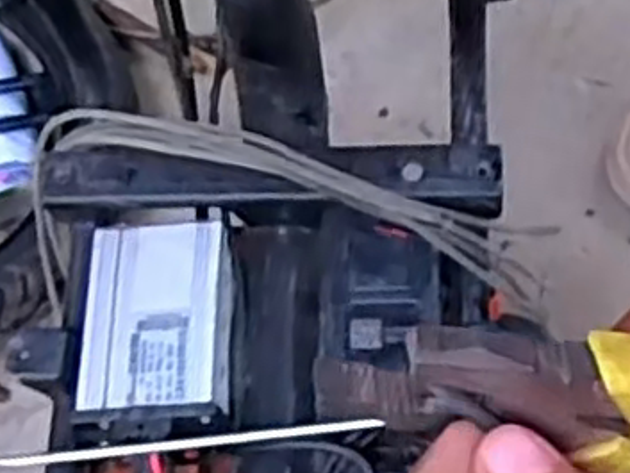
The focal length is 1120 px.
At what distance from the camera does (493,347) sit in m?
0.243

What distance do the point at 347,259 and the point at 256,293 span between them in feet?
0.198

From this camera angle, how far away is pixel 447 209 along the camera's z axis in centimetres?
55.4

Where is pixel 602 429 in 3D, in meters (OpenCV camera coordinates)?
(0.068, 0.046, 0.260)

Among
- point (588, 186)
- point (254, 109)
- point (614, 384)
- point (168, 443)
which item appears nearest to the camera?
point (614, 384)

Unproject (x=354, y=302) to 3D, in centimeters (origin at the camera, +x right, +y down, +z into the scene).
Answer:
(1.9, 3.2, 54.7)

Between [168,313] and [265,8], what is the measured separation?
0.511ft

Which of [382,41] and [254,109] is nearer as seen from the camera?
[254,109]

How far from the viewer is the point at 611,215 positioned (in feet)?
2.845

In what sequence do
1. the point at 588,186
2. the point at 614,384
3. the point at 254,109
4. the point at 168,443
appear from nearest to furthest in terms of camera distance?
the point at 614,384 → the point at 168,443 → the point at 254,109 → the point at 588,186

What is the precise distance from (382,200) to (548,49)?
458 millimetres

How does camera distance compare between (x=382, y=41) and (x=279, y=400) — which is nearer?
(x=279, y=400)

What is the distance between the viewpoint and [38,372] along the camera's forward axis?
557mm

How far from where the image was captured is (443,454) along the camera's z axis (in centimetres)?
24.2

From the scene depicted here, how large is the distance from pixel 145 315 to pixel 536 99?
19.17 inches

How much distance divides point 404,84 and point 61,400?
466mm

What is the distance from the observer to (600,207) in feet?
2.853

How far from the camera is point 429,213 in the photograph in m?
0.552

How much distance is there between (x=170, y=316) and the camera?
0.558 meters

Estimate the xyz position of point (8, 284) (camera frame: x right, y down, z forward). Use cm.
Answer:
(-20.9, 3.4, 79.4)

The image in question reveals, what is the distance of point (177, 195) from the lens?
1.896 feet

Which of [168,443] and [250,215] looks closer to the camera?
[168,443]

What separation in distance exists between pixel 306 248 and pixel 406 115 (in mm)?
346
